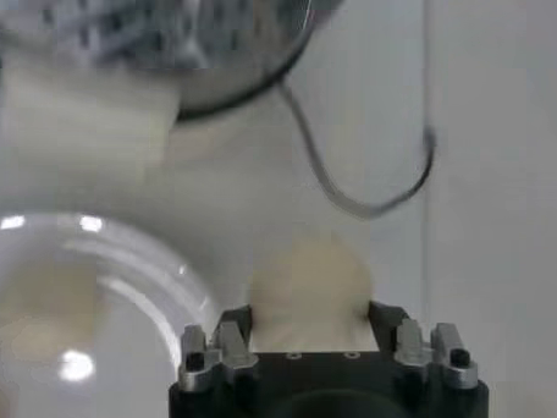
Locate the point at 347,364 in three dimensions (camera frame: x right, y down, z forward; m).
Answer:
(0.027, 0.061, 0.153)

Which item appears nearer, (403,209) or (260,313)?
(260,313)

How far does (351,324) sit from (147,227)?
261mm

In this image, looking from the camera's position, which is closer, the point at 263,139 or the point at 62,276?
the point at 62,276

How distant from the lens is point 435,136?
0.550m

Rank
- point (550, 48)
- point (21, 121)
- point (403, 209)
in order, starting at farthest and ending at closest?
1. point (550, 48)
2. point (403, 209)
3. point (21, 121)

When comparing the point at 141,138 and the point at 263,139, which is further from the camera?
the point at 263,139

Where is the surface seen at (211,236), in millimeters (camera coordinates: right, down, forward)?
(-70, 29, 427)

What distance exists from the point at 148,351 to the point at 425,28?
552mm

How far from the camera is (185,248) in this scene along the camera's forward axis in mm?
416

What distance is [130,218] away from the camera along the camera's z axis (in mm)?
403

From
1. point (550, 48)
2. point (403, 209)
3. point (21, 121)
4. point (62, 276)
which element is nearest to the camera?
point (21, 121)

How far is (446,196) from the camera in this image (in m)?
0.540

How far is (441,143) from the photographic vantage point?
0.552 metres

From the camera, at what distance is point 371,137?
51.6cm

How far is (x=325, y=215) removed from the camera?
1.560 ft

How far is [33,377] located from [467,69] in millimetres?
651

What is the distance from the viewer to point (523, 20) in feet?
2.141

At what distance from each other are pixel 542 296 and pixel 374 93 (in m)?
0.387

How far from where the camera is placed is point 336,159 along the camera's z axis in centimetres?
49.4

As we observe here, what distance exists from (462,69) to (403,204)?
0.238 meters

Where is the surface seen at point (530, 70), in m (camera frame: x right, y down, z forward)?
(0.410, -0.225, 0.640)

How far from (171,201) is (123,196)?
0.150 ft
